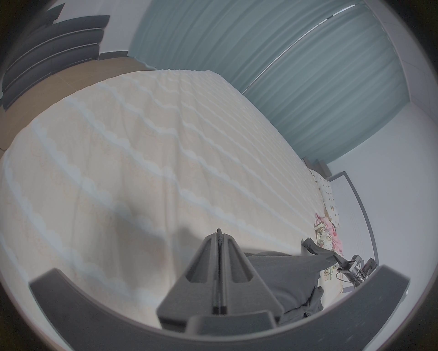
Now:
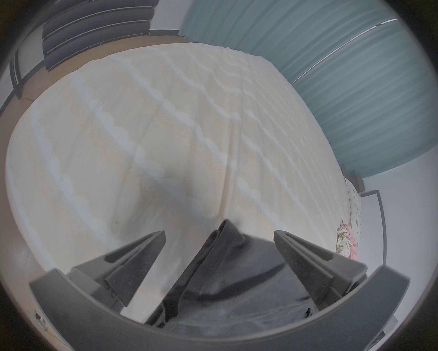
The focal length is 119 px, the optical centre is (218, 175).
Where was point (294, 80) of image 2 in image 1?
[245, 88]
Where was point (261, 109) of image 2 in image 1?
[205, 141]
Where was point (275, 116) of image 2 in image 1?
[224, 143]
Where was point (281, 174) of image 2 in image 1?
[236, 215]
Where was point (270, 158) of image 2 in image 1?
[220, 204]
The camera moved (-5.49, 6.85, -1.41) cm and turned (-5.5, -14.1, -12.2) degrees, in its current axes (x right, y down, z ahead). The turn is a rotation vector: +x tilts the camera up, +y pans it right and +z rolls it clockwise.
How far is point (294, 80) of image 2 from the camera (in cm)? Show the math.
Same point in image 1: (245, 88)
Lens distortion: too large to triangulate
Depth by eye ≈ 90.8 cm
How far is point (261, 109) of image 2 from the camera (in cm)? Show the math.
Same point in image 1: (205, 141)
Lens distortion: too large to triangulate
Depth by eye ≈ 27.2 cm
